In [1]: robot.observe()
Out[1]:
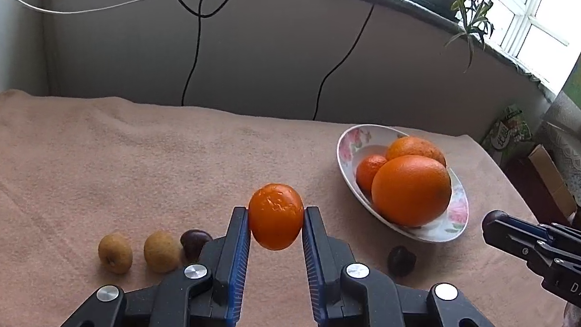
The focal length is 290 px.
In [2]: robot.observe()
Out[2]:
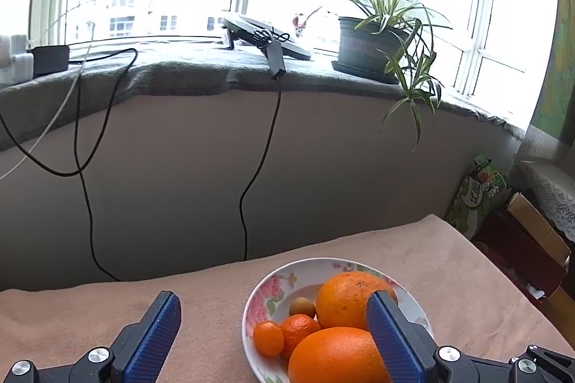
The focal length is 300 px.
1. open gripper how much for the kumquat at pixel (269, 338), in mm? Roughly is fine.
The real width of the kumquat at pixel (269, 338) is roughly 25 millimetres.
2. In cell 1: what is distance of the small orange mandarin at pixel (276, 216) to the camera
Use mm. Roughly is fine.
The distance from the camera to the small orange mandarin at pixel (276, 216) comes out to 110 millimetres.
